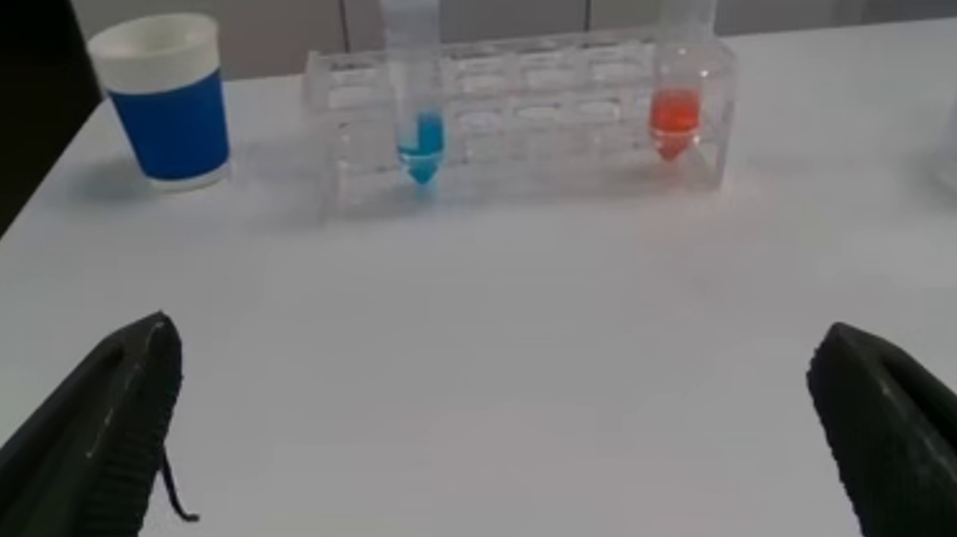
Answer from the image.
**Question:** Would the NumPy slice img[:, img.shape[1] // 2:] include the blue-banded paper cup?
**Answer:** No

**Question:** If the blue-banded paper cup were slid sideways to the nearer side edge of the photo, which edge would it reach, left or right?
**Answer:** Left

